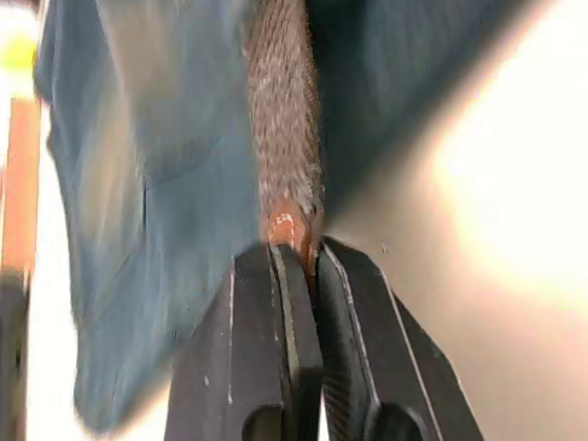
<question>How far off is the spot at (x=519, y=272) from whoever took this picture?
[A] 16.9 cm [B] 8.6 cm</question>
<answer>[B] 8.6 cm</answer>
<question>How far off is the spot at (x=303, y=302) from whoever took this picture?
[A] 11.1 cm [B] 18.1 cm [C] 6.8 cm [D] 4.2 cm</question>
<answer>[C] 6.8 cm</answer>
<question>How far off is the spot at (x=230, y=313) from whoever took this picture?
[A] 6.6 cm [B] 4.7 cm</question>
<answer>[A] 6.6 cm</answer>
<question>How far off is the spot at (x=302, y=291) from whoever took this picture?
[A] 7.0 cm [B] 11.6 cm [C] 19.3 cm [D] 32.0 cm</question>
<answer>[A] 7.0 cm</answer>
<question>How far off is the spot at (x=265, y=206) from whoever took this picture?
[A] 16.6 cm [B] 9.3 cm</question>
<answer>[B] 9.3 cm</answer>
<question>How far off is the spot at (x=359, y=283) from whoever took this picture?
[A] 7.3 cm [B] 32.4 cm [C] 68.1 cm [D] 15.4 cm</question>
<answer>[A] 7.3 cm</answer>
